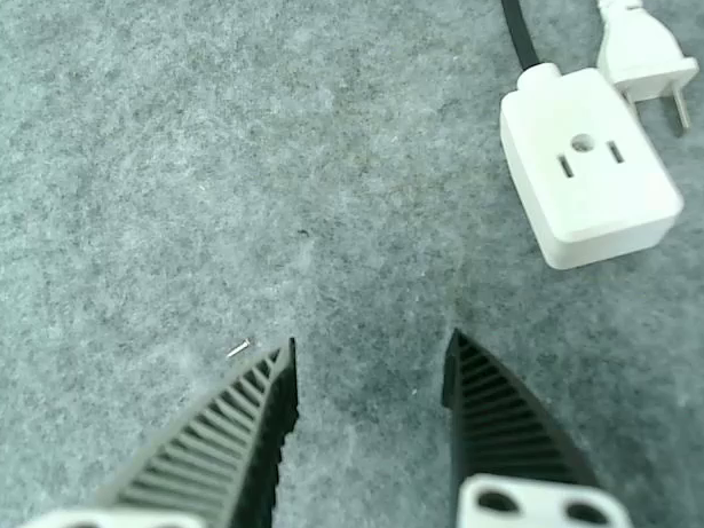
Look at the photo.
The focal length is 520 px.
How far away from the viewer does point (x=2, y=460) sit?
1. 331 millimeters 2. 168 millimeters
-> 2. 168 millimeters
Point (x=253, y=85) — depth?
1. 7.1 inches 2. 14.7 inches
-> 1. 7.1 inches
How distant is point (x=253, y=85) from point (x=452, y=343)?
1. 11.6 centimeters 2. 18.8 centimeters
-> 1. 11.6 centimeters
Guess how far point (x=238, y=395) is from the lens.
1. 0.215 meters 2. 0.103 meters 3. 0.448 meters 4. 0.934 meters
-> 2. 0.103 meters
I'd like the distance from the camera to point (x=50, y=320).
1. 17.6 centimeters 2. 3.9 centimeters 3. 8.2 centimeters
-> 1. 17.6 centimeters
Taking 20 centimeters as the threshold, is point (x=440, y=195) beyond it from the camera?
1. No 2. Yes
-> 1. No
